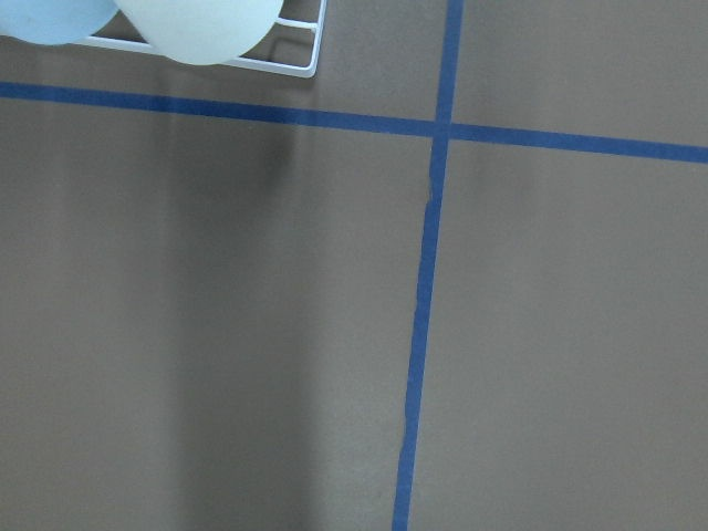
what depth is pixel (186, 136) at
about 32.1 cm
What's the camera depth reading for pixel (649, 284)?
about 31.9 cm
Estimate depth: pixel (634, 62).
about 31.4 cm
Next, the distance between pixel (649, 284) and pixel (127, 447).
about 34.7 cm
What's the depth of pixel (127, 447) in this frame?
about 33.0 cm
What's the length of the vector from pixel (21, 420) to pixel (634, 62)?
about 44.9 cm
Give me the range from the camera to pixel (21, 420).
about 33.1 cm
